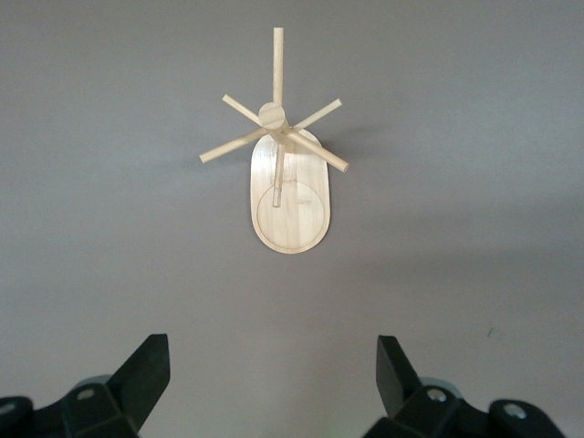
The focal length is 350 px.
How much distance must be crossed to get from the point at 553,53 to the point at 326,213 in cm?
46.1

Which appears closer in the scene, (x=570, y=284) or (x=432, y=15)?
(x=432, y=15)

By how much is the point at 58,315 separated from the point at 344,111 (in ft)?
2.12

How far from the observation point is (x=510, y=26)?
1.902 ft

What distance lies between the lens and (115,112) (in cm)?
61.4

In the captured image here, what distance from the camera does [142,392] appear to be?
125mm

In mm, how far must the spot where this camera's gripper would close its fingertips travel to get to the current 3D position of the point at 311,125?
501

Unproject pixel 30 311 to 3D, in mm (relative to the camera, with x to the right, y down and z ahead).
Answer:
(-500, 168, 663)

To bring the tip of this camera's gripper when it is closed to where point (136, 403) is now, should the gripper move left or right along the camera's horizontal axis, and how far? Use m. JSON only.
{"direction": "left", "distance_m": 0.044}

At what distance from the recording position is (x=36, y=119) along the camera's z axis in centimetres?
61.9

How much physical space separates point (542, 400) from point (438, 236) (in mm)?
373

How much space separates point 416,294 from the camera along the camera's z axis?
0.64 metres

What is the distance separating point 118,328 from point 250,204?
34.6cm

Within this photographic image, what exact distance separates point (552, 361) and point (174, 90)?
837 mm

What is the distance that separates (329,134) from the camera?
609mm

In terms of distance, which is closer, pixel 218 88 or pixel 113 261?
pixel 218 88

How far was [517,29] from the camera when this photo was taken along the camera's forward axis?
1.904ft

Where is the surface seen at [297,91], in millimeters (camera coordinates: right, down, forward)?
(4, -224, 602)

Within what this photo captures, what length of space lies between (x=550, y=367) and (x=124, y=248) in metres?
0.81

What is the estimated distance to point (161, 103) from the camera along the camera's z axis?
61.0cm

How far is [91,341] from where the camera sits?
0.67m

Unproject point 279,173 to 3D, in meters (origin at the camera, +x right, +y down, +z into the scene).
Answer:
(-0.020, -0.064, 0.462)

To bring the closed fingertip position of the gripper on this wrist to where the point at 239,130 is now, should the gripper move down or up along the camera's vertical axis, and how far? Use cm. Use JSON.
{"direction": "up", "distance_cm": 22.2}

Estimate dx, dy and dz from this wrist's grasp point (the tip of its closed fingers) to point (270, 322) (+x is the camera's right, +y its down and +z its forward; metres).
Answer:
(-0.035, 0.122, 0.489)

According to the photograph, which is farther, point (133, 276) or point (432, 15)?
point (133, 276)
